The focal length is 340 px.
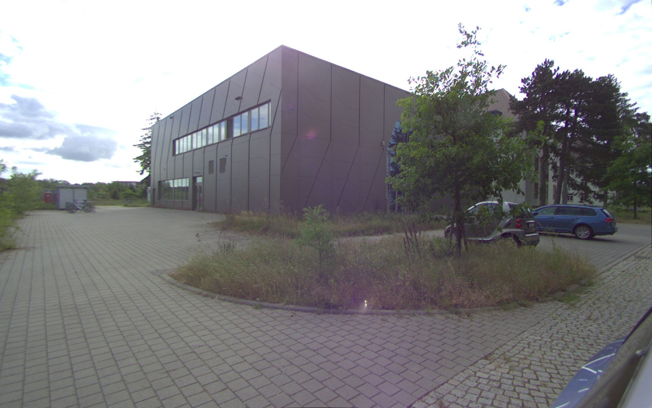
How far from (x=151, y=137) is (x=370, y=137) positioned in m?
30.6

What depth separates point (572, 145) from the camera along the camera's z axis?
39.8m

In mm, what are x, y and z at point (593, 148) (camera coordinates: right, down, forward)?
(30597, -5565, 37882)

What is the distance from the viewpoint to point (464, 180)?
8204 millimetres

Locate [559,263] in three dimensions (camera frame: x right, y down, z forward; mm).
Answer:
(4537, 1163, 6428)

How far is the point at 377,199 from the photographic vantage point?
2533 centimetres

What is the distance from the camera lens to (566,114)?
119 feet

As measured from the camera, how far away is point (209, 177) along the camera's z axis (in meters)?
27.7

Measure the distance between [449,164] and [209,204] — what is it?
23547 mm

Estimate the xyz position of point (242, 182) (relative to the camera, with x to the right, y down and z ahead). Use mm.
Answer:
(-5438, -1154, 23325)

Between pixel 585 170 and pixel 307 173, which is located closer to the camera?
pixel 307 173

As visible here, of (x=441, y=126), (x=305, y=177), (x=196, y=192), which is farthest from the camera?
(x=196, y=192)

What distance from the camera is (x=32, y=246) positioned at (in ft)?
31.3

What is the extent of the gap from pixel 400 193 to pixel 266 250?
178 inches

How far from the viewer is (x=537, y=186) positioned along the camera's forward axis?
1862 inches

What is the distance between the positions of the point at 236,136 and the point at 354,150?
8.53m

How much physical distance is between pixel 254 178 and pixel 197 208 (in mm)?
9259

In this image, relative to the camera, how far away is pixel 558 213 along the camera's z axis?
15469 millimetres

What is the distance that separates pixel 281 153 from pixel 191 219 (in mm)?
6249

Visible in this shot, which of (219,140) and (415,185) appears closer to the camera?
(415,185)

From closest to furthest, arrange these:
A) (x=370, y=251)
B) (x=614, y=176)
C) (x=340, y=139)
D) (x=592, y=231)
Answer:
(x=370, y=251)
(x=592, y=231)
(x=340, y=139)
(x=614, y=176)

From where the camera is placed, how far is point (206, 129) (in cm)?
2884

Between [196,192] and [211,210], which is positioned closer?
[211,210]
